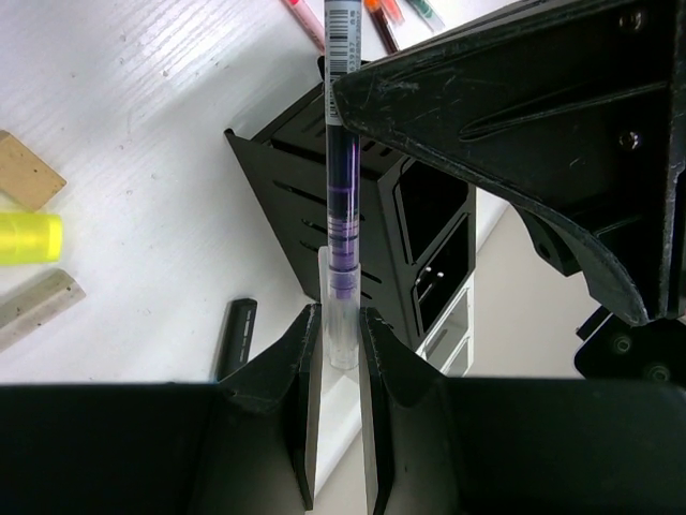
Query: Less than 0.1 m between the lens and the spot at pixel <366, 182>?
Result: no
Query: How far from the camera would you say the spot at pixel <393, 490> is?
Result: I'd say 6.6 cm.
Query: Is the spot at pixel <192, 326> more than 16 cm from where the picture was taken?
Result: yes
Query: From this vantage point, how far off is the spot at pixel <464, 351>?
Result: I'd estimate 48.6 cm.
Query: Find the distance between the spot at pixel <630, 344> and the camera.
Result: Roughly 16.7 cm.
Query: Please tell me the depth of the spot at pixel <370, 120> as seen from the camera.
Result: Close to 10.9 cm.
